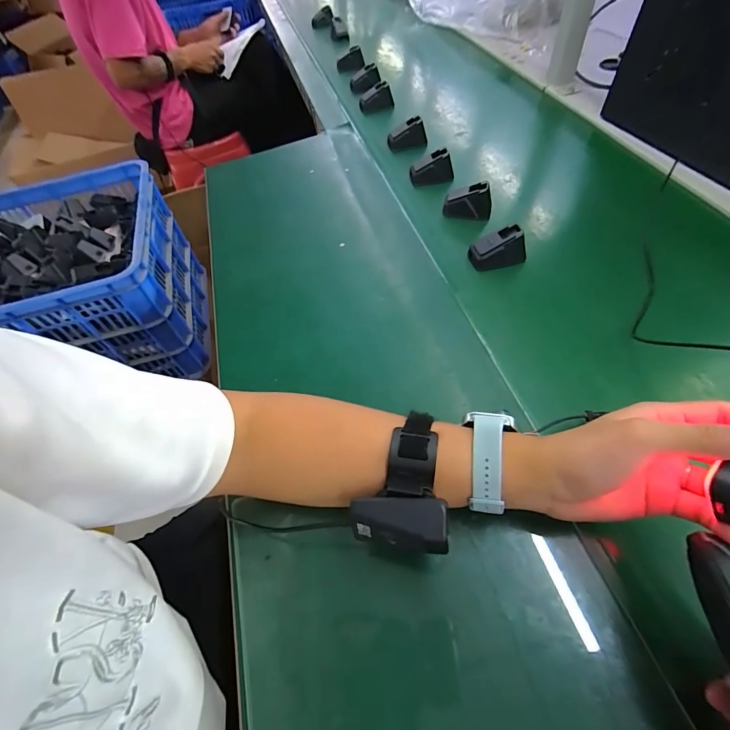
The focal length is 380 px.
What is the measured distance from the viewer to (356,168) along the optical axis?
0.664 metres

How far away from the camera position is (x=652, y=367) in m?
0.410

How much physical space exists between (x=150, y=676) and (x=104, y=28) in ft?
4.783

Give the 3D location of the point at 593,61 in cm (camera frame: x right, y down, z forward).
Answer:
(49.5, -65.6, 82.8)

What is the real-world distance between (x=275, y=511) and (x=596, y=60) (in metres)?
1.087

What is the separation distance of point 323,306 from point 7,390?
347 mm

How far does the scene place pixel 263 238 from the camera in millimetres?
575

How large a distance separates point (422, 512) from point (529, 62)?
39.73 inches

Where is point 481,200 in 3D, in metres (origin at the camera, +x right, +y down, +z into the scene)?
(0.166, -0.234, 0.543)

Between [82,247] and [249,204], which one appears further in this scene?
[82,247]

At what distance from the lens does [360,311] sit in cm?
48.4

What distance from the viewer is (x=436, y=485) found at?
0.282 metres

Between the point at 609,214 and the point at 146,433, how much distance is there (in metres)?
0.610

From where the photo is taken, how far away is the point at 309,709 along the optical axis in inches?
19.17

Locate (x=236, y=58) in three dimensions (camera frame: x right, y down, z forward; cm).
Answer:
(-44.5, -105.8, 132.0)

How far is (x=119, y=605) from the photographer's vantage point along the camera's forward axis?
24.3cm

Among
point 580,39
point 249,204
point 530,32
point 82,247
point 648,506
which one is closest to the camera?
point 648,506

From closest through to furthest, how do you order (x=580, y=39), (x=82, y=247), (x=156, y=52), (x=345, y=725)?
(x=345, y=725) → (x=82, y=247) → (x=580, y=39) → (x=156, y=52)

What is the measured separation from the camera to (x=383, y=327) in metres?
0.464

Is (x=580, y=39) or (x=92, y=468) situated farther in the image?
(x=580, y=39)

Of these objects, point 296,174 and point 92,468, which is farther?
point 296,174

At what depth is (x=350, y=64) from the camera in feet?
3.042

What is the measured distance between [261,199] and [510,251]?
1.332 feet
